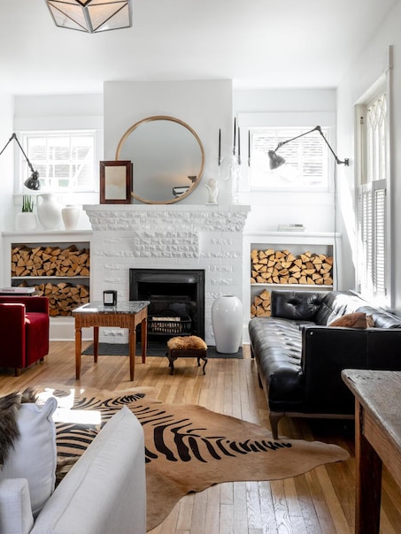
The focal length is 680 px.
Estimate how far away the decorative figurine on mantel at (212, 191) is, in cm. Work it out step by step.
Edge pixels: (210, 177), (214, 204)
Actual size ≈ 29.3 cm
Size in the image = √((214 - 210)² + (204 - 177)²) = 27 px
Distance = focal length · actual size / size in the image = 680 · 29.3 / 27 = 737.9 cm
